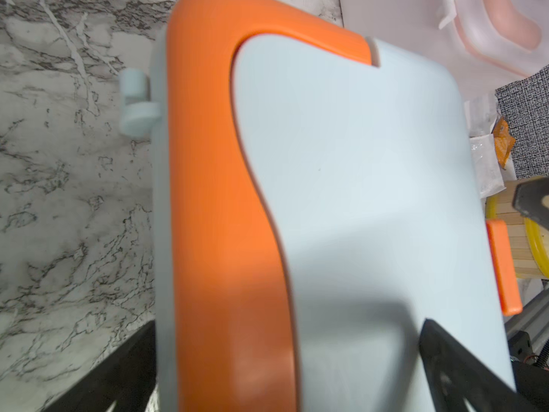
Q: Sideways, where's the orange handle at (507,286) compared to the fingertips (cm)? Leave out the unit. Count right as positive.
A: 11.1
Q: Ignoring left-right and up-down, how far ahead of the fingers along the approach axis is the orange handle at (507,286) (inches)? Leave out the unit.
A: 1.2
